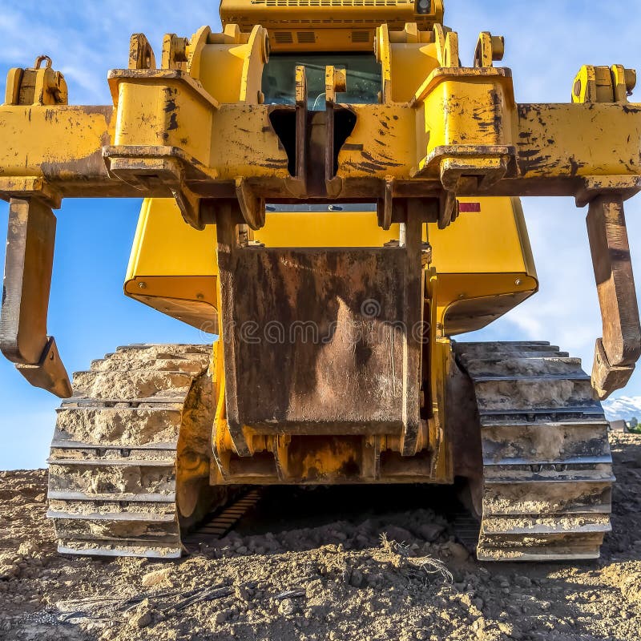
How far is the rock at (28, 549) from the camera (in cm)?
343.0
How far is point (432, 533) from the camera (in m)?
3.436
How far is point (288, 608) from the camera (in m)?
2.525
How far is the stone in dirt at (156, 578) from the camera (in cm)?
291.2
